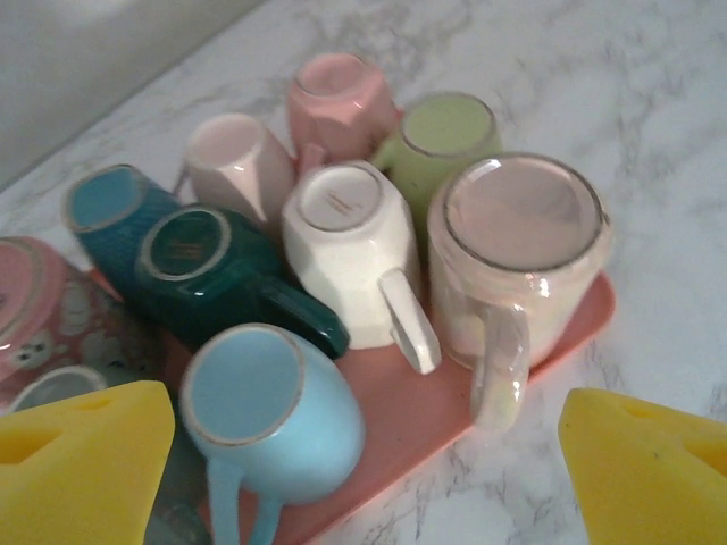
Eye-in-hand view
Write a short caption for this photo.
Colourful upturned mugs gathered on a marbled countertop.
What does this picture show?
Several mugs in different colours sit upside down on and around a pink mat or tray on a marbled surface, with two yellow gripper fingers at the bottom corners.
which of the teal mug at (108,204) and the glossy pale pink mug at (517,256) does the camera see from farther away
Given the teal mug at (108,204) and the glossy pale pink mug at (517,256), the farther one from the lens is the teal mug.
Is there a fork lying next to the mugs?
No, there isn't.
